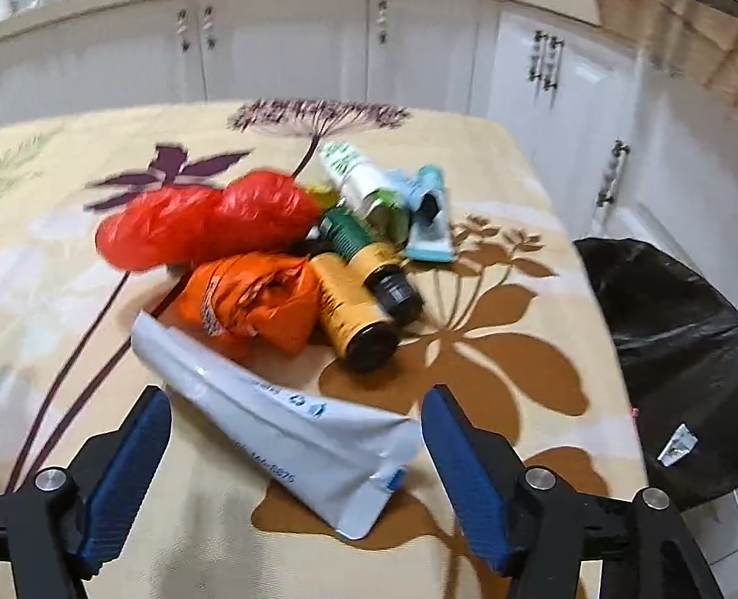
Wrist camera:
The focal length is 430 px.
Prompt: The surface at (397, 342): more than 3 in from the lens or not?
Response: Yes.

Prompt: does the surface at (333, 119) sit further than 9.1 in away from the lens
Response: Yes.

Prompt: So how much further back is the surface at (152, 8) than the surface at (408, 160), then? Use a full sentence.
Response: The extra depth of the surface at (152, 8) over the surface at (408, 160) is 19.9 in.

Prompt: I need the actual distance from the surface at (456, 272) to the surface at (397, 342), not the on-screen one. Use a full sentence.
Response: Taking depth into account, the surface at (456, 272) and the surface at (397, 342) are 2.7 in apart.

